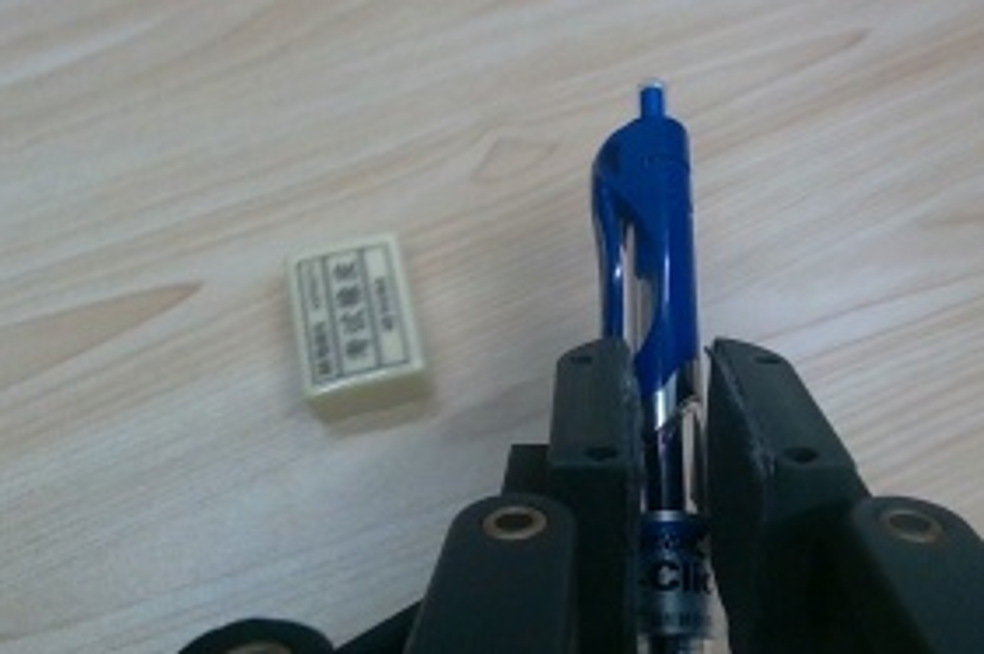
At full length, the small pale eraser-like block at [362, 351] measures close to 3.3 cm.
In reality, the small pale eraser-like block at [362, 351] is 2.0 cm wide.
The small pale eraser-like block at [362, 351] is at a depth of 13.9 cm.
